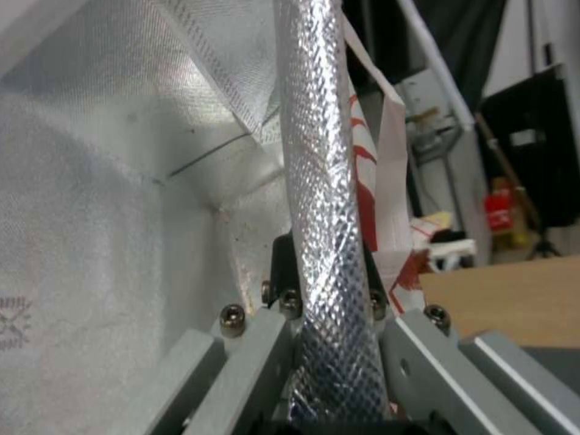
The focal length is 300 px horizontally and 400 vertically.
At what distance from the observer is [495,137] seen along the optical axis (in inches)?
87.42

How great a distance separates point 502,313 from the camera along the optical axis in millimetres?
528

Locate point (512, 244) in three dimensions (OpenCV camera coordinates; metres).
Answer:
(1.570, 0.141, 2.066)

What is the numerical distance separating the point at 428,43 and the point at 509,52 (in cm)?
143.9

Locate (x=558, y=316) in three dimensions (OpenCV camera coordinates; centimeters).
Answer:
(42.7, 11.8, 46.5)

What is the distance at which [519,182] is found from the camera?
7.203ft

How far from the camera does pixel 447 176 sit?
1670 millimetres

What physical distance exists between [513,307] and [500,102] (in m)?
2.09

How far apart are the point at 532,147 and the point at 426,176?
1.04 m

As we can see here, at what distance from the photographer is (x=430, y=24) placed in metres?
1.03

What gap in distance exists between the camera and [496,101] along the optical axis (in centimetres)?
214.0

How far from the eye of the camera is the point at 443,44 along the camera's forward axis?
1.03 meters

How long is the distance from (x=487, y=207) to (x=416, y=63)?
51.32 inches

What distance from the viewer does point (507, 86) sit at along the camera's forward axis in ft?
6.71

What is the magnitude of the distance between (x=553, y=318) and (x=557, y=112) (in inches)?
83.55

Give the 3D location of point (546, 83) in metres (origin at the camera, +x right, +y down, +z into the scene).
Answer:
(1.698, -0.667, 1.940)

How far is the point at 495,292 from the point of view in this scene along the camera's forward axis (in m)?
0.59
